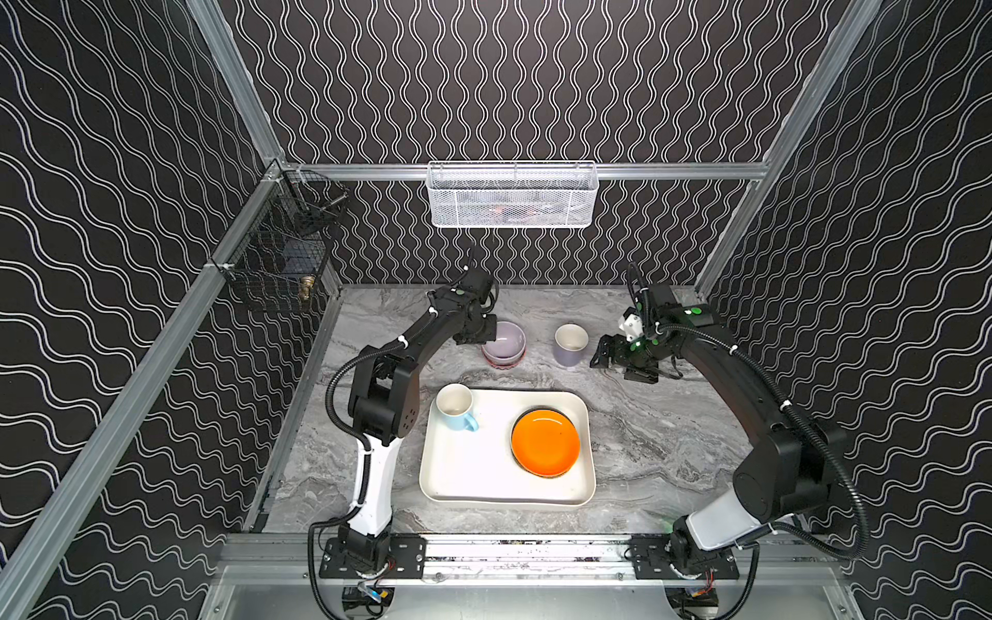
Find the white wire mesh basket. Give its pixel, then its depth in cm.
(511, 195), 61.7 cm
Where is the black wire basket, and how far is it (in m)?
(284, 251), 0.926 m
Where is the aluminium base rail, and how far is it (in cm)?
(456, 560), 76.8 cm
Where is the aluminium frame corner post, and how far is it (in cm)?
(214, 30), 71.5 cm
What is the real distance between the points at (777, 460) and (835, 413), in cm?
47.5
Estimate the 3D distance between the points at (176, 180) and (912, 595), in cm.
137.8
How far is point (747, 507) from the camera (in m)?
0.491
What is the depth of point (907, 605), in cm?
61.5
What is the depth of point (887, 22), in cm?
68.0
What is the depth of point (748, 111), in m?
0.867
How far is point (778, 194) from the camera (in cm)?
93.8
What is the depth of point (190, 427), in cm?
68.6
